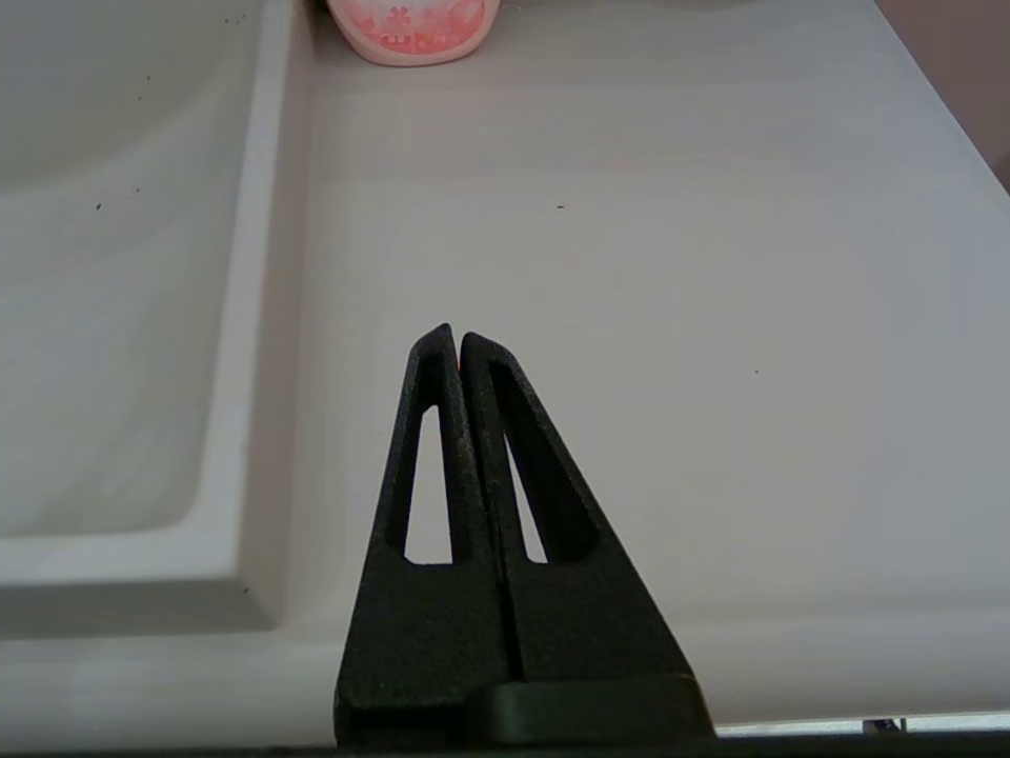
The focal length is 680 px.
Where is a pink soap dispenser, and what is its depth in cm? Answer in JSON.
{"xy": [404, 33], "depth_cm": 38.8}
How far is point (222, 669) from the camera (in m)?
0.245
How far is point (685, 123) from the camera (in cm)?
37.8
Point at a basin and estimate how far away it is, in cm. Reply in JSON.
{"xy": [16, 454], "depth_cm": 33.5}
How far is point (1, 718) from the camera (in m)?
0.242
